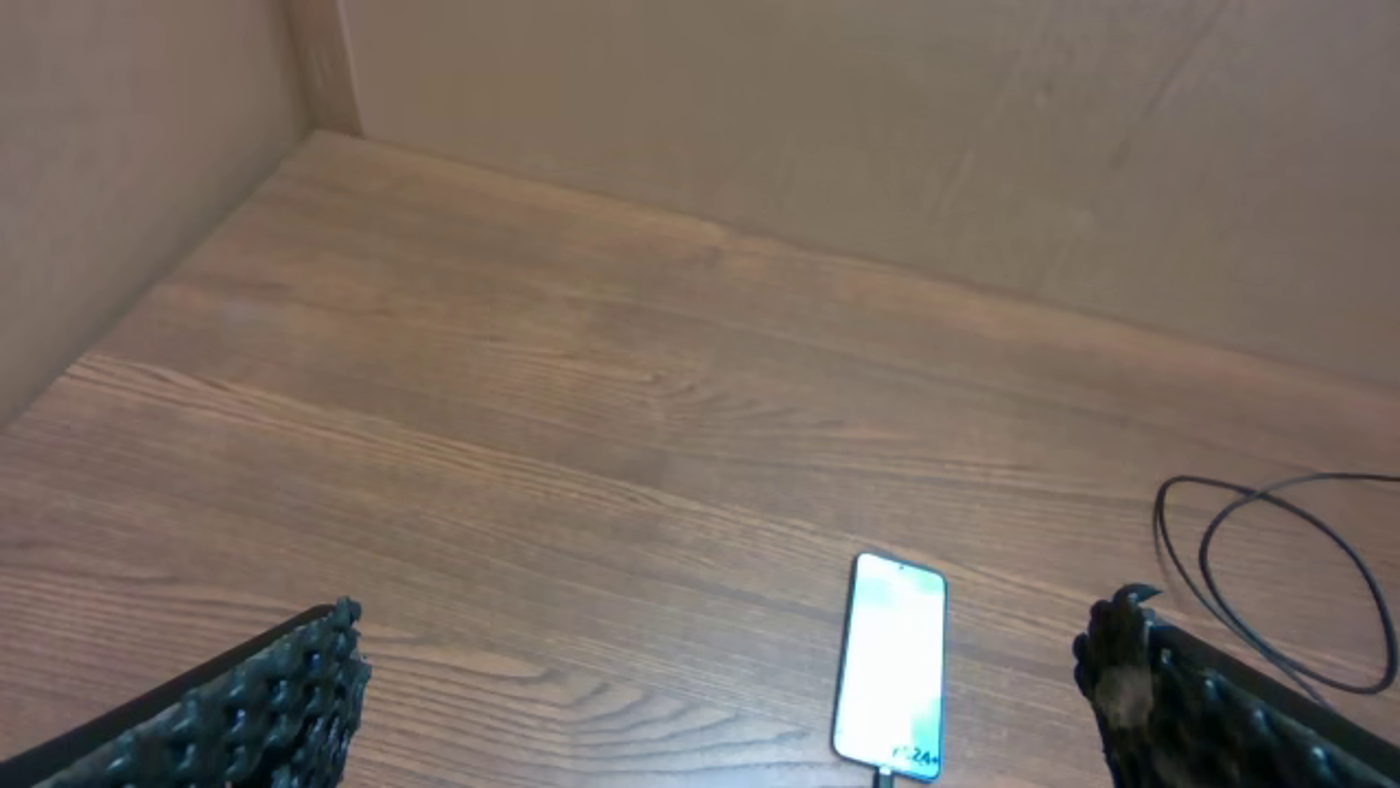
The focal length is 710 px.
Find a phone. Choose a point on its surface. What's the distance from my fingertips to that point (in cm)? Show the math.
Where the fingertips would meet: pixel (694, 647), depth ≈ 9.5 cm
Phone: pixel (887, 732), depth ≈ 49.7 cm
Ahead = object depth − fingertip depth = 49.7 − 9.5 = 40.2 cm
Right of the fingertips ≈ 13.1 cm
Down from the fingertips ≈ 20.2 cm
Straight-line distance = √(ahead² + right² + down²) = √(40.2² + 13.1² + 20.2²) = 46.9 cm
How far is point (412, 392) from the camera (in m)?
0.62
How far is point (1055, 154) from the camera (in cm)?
71.1
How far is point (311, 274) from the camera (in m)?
0.69
